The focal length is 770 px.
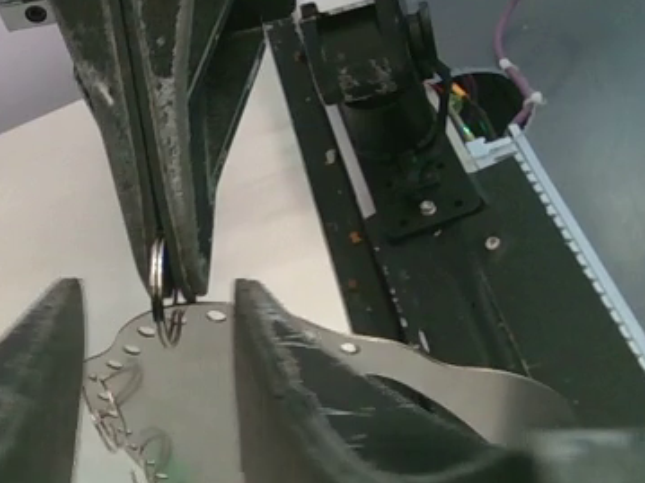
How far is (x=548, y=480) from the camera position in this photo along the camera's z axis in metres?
0.04

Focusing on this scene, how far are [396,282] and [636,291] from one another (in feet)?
0.48

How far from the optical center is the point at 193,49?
15.9cm

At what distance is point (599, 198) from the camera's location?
56.1 centimetres

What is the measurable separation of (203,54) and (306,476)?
0.11 metres

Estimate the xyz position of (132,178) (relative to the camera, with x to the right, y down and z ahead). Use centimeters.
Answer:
(-3.7, -1.2, 14.4)

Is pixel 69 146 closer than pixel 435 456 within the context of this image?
No

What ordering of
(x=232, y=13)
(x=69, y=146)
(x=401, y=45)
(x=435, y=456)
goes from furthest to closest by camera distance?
(x=69, y=146)
(x=401, y=45)
(x=232, y=13)
(x=435, y=456)

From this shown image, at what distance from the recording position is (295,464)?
8.1 centimetres

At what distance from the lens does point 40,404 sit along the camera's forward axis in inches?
3.63

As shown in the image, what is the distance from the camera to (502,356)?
1.672ft

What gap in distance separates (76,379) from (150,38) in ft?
0.21

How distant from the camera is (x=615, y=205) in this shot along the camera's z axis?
55.4 centimetres

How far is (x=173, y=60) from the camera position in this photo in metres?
0.14

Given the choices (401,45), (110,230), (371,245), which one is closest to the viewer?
(401,45)

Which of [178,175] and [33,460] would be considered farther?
[178,175]

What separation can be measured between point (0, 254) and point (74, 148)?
140 mm

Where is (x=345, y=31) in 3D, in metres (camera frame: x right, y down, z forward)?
(0.013, -0.141, 0.522)

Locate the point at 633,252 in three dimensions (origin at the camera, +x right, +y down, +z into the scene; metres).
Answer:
(0.188, 0.006, 0.529)

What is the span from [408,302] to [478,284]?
47mm

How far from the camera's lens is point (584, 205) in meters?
0.56

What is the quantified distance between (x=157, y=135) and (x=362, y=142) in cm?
47.9

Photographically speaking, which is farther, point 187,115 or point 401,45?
point 401,45
